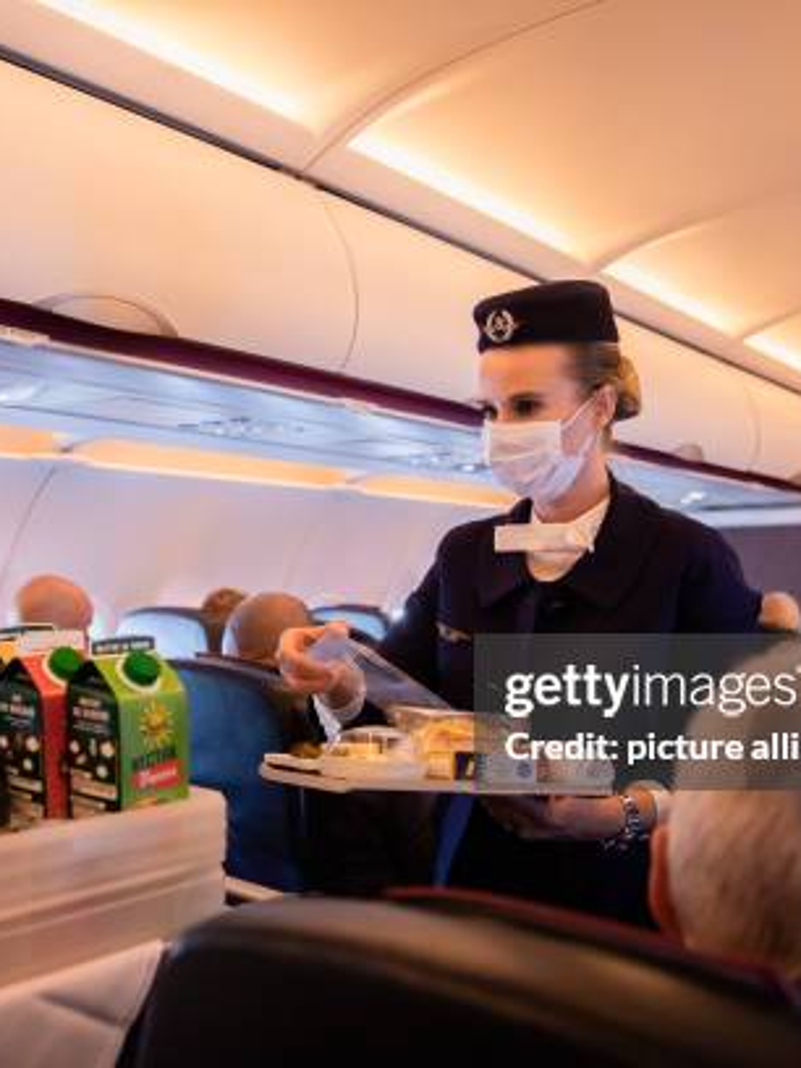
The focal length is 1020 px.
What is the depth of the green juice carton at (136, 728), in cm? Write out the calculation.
Edges: (121, 640), (121, 811)
Physical size ≈ 21.4 cm
Apparent size = 811 - 640 = 171 px
Distance from the camera = focal length * physical size / apparent size = 1020 * 21.4 / 171 = 127.6 cm
